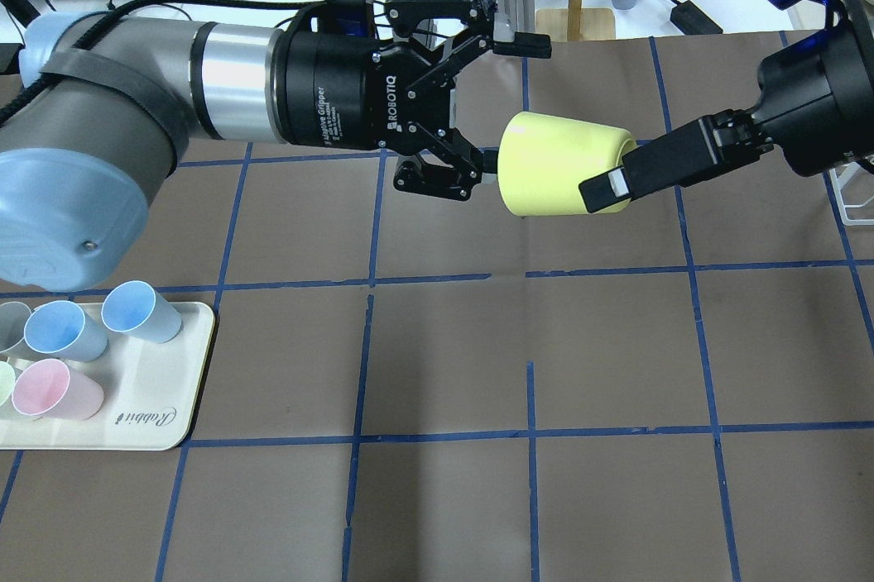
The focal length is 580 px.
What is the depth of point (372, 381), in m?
0.83
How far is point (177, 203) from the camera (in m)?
0.98
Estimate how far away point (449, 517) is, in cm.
74.5
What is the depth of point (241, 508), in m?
0.77
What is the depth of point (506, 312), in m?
0.86
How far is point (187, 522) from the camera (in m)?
0.77
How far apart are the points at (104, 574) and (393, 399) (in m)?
0.42
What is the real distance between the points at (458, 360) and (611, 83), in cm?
57.0
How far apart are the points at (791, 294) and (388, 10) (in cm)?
71.6
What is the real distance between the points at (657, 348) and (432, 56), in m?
0.57
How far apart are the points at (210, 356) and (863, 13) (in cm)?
87.6
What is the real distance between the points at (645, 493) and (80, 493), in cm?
76.2
